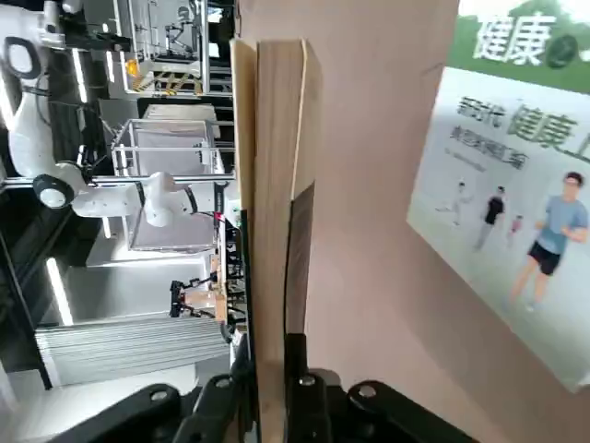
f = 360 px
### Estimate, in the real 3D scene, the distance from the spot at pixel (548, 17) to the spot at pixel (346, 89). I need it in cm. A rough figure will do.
My estimate is 36 centimetres.

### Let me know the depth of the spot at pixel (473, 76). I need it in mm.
Depth: 230 millimetres.

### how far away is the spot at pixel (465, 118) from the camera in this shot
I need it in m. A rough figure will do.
The camera is 0.24 metres from the spot at pixel (465, 118).

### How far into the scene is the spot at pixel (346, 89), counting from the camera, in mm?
I'd say 519 millimetres.

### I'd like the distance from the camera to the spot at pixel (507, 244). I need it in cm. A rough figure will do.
About 21 centimetres.

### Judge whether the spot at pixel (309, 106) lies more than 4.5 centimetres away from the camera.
yes

